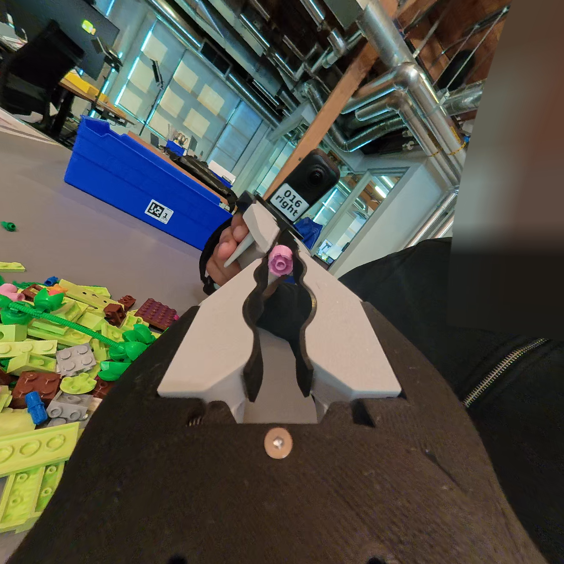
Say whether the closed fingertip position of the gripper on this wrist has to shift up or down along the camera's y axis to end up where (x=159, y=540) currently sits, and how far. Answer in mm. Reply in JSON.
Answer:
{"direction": "down", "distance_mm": 56}

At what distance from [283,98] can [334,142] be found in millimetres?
1553

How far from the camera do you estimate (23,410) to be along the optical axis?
0.113 m

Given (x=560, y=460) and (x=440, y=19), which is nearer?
(x=560, y=460)

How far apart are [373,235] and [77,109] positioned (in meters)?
4.891

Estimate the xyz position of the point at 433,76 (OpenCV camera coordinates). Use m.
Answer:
(1.730, -2.347, 2.703)

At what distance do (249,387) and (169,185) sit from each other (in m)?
0.444

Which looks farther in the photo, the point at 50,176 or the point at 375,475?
the point at 50,176

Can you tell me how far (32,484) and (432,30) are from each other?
3.622 metres

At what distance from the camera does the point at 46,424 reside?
11.7cm

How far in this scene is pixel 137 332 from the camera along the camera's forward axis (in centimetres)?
15.0

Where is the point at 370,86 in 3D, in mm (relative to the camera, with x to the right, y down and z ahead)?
(913, -2018, 2447)

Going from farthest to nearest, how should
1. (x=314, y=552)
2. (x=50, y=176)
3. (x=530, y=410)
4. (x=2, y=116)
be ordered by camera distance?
1. (x=2, y=116)
2. (x=50, y=176)
3. (x=530, y=410)
4. (x=314, y=552)

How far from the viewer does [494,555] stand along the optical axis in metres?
0.037

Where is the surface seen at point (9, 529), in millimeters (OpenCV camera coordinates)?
(-98, 90, 86)

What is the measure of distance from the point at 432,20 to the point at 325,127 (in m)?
1.326

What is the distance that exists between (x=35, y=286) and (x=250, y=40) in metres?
5.291

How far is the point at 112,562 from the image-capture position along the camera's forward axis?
37 mm

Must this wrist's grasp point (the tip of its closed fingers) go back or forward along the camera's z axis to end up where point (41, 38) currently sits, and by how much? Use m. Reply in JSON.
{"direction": "forward", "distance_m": 1.180}

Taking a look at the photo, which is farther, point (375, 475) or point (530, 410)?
point (530, 410)

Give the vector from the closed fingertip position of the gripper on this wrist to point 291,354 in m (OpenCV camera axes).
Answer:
(0.014, 0.126, 0.210)

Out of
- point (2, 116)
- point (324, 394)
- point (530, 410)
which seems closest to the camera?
point (324, 394)

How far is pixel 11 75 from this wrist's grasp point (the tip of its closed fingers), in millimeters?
2344

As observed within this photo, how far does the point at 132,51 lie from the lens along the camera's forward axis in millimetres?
4897

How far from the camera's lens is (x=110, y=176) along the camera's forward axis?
385 mm

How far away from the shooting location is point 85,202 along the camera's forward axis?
0.356 meters

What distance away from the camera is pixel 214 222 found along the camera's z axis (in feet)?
1.578
